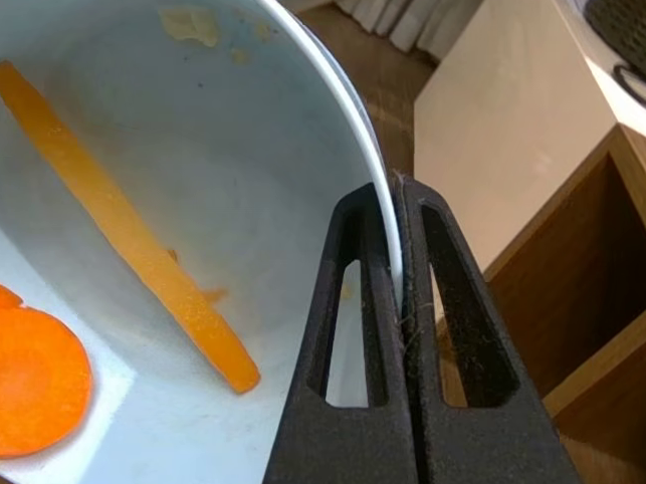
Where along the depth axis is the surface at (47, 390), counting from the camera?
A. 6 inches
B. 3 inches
A
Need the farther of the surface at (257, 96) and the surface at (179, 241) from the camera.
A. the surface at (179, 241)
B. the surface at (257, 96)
A
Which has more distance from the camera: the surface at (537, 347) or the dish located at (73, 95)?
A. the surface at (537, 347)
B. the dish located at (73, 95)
A
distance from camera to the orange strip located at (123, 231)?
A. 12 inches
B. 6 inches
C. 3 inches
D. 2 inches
B
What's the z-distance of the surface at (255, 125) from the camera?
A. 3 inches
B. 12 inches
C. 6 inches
C
